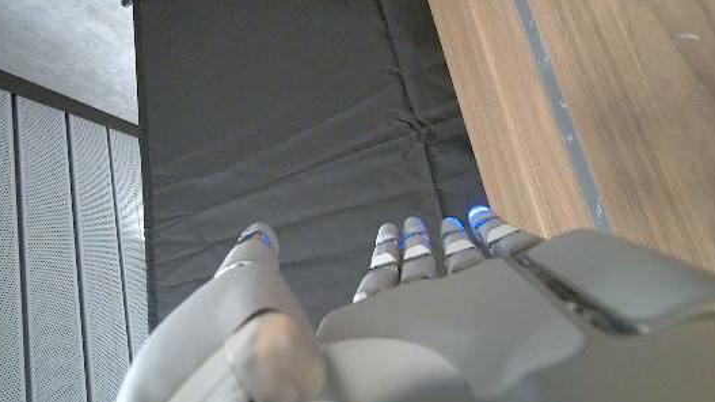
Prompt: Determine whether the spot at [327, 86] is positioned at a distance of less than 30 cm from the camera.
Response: Nope.

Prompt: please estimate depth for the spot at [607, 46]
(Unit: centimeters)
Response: 17.9

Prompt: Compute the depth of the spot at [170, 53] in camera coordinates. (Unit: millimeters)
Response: 873

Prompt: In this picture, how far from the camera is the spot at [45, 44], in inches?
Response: 43.2

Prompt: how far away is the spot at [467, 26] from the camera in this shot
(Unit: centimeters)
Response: 38.5

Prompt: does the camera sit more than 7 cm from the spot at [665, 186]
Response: Yep.

